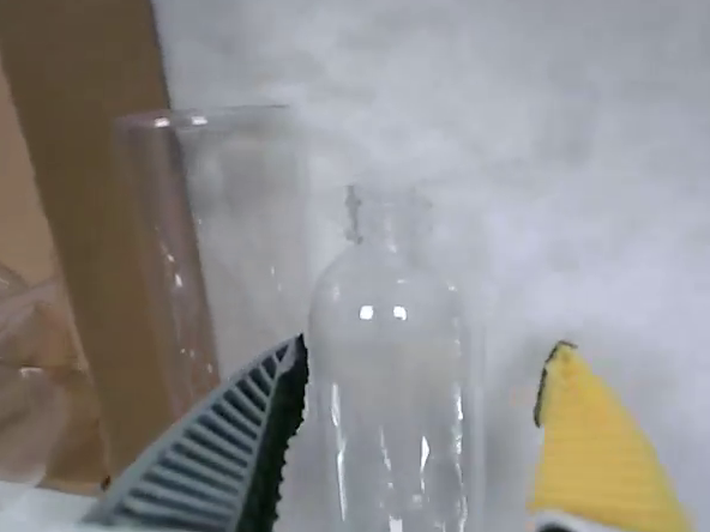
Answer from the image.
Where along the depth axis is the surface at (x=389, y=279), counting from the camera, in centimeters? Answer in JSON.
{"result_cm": 15.3}

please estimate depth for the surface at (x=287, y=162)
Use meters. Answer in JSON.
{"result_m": 0.155}

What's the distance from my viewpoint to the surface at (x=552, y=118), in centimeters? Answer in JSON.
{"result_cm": 13.2}

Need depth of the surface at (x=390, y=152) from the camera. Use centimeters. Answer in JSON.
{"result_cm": 14.5}

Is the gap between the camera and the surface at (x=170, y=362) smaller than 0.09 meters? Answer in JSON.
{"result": false}

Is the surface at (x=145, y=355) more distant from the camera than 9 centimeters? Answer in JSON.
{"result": true}

